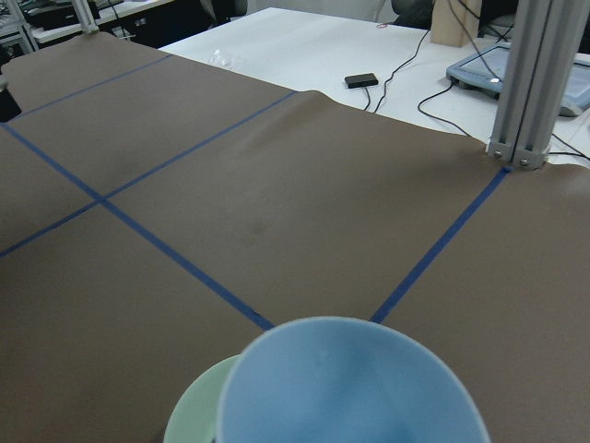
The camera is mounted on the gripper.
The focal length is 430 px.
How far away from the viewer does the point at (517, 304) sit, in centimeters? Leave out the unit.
39
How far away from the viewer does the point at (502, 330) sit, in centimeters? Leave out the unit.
37
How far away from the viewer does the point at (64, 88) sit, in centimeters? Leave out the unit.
92
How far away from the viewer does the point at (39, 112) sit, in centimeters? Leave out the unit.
84
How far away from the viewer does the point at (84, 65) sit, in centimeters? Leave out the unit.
102
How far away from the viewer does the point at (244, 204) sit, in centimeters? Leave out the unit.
54
